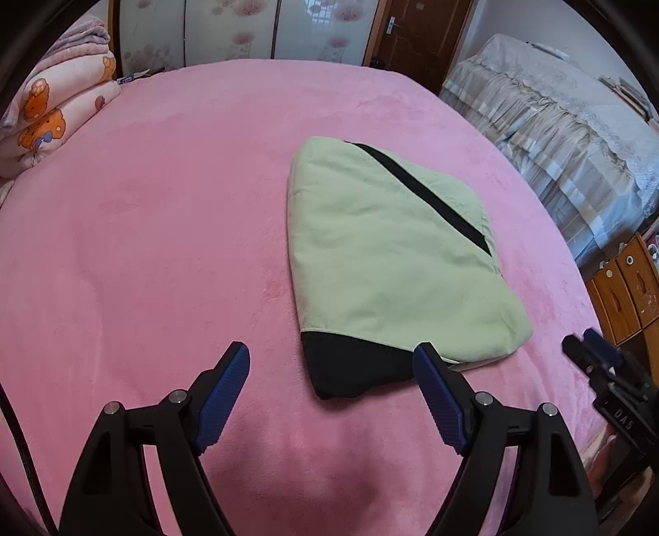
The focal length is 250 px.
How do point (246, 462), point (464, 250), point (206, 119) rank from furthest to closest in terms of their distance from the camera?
point (206, 119), point (464, 250), point (246, 462)

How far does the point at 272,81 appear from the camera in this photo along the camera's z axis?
2.102 feet

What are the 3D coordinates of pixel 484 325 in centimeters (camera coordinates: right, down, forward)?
(17.6, 5.2, 24.5)

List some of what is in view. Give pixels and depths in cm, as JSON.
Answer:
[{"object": "pink bed", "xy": [164, 247], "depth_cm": 25.2}, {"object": "folded garment", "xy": [395, 264], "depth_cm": 23.9}]

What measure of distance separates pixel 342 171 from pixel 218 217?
0.538 feet

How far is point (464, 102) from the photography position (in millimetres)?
1136

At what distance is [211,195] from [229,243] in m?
0.096

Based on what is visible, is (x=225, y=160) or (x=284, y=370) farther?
(x=225, y=160)

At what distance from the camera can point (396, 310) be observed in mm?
219

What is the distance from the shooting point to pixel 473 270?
28.2 cm

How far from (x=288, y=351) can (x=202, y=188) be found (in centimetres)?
25.8

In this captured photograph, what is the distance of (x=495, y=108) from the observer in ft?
2.991

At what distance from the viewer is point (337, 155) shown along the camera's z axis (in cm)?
29.8

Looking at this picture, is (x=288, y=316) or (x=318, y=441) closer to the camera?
(x=318, y=441)

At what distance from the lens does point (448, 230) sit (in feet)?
1.016

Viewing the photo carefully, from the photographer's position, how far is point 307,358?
19.9 centimetres

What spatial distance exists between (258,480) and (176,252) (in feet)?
0.808

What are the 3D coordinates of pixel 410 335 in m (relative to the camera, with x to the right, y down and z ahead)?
(0.074, 0.050, 0.217)
